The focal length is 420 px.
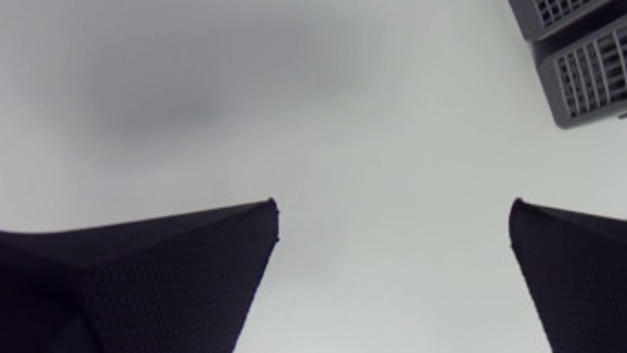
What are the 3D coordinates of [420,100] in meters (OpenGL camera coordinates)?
(0.057, 0.040, -0.214)

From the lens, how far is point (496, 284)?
0.212 m

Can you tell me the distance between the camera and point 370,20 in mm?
213

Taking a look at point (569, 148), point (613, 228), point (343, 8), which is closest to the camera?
point (613, 228)

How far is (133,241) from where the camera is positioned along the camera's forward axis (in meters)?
0.064

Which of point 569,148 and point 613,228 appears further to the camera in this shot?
point 569,148

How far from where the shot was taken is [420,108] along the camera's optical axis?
214 mm

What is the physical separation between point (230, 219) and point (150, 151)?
0.376 ft

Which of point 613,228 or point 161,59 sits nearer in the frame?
point 613,228

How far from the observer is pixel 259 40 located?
0.199 m

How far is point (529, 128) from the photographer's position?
0.745 feet

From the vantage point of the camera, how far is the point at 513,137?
0.224 metres

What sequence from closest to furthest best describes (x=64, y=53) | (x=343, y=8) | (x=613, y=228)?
(x=613, y=228) → (x=64, y=53) → (x=343, y=8)

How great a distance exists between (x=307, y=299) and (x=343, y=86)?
107mm

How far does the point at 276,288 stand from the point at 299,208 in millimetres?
40

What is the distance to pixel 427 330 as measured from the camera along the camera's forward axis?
20.1 centimetres

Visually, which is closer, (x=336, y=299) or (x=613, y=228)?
(x=613, y=228)

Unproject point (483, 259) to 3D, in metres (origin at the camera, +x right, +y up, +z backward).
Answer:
(0.091, -0.048, -0.212)

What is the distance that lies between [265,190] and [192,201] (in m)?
0.035

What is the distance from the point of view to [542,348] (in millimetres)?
213

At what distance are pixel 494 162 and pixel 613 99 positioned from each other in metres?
0.079

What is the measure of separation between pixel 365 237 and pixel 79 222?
0.139m

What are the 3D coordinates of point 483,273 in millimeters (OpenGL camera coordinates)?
(90, -56, -211)
